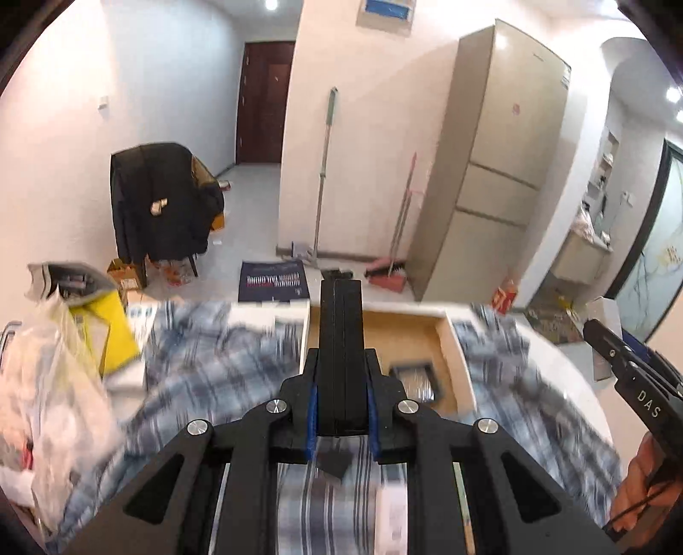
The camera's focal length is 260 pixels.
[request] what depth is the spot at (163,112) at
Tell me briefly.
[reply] Looking through the camera, the spot at (163,112) is about 152.7cm away.
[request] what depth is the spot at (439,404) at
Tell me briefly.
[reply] Looking through the camera, the spot at (439,404) is about 34.1cm away.
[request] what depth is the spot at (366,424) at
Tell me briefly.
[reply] Looking through the camera, the spot at (366,424) is about 8.2cm away.
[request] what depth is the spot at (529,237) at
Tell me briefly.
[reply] Looking through the camera, the spot at (529,237) is about 144.4cm away.
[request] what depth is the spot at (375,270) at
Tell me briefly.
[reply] Looking through the camera, the spot at (375,270) is about 172.0cm away.
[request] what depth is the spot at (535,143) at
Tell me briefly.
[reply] Looking through the camera, the spot at (535,143) is about 89.6cm away.
